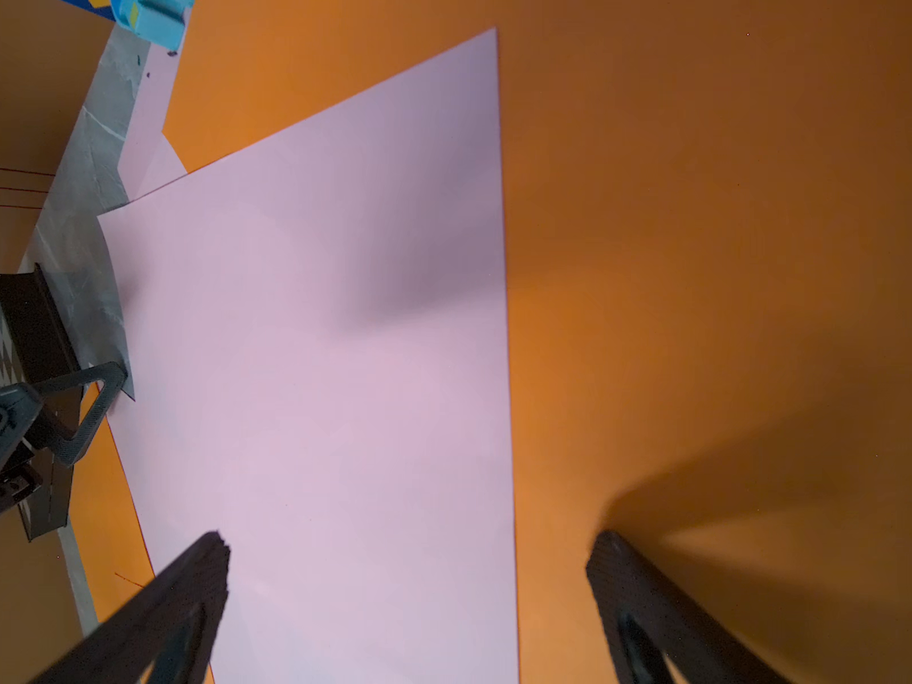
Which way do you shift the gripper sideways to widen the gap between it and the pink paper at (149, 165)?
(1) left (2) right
(2) right
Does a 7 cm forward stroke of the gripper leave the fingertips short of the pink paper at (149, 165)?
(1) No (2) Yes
(2) Yes
